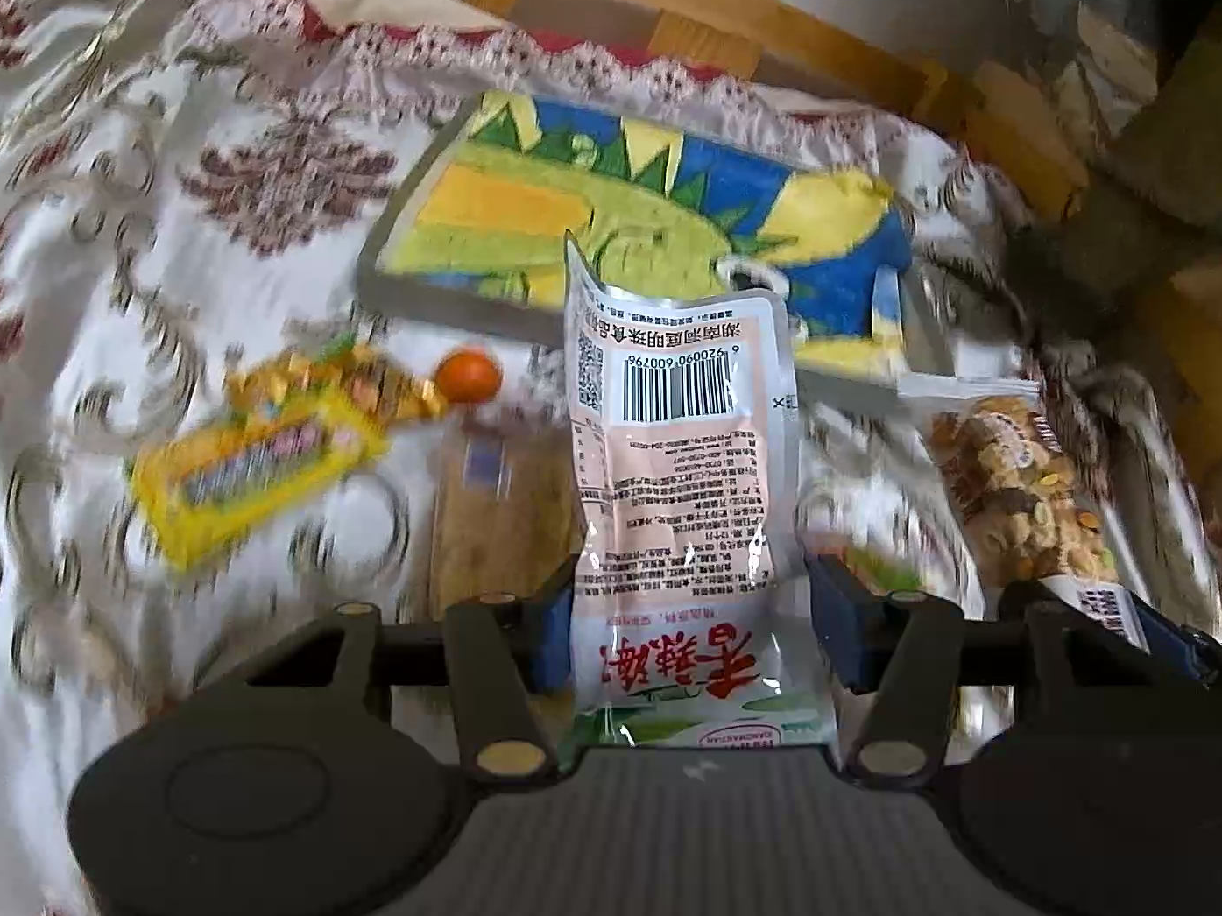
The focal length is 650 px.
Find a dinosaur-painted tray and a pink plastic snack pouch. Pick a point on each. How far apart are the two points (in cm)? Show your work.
Dinosaur-painted tray: pixel (611, 217), depth ~ 44.4 cm
Pink plastic snack pouch: pixel (685, 471), depth ~ 16.2 cm
Offset in the image plane ~ 16.5 cm
Depth offset = 44.4 - 16.2 = 28.2 cm
Total distance = sqrt(offset in the image plane**2 + depth offset**2) = sqrt(16.5**2 + 28.2**2) = 32.7 cm
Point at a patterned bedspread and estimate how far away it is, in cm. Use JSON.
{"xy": [173, 243], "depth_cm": 27.8}
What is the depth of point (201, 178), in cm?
32.1
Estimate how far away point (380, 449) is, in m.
0.251
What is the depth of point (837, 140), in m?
0.596
